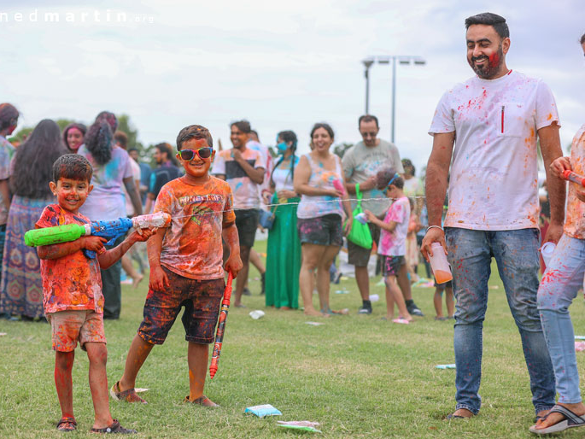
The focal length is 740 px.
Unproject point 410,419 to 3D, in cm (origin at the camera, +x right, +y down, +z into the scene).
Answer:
(65, 110, 410)

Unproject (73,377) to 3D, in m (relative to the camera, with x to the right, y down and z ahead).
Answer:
(-1.50, 1.08, 5.09)

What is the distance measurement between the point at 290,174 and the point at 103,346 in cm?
596

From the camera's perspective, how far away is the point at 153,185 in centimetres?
1153

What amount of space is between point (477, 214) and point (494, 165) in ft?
0.94

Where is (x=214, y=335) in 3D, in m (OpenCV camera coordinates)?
(-0.48, 0.72, 4.65)

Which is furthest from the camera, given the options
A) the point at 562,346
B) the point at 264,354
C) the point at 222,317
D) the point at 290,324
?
the point at 290,324

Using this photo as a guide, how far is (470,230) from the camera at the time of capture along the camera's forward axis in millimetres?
4114

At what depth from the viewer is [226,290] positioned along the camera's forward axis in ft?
15.2

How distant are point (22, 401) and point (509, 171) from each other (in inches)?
123

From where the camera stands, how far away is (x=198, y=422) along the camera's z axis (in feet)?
13.2

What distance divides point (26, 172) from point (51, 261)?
13.7 ft

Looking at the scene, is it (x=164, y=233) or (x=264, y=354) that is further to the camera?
(x=264, y=354)

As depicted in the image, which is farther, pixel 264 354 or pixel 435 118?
pixel 264 354

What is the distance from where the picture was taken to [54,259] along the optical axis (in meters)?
3.84

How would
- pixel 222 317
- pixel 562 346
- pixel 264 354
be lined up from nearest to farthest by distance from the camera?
pixel 562 346
pixel 222 317
pixel 264 354

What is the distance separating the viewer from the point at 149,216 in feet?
12.9

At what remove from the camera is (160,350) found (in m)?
6.19

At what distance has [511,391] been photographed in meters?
4.80

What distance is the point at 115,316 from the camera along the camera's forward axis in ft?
26.6

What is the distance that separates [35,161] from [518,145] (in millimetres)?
5322

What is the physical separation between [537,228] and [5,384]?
3456 millimetres

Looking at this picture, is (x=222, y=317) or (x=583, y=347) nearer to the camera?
(x=222, y=317)
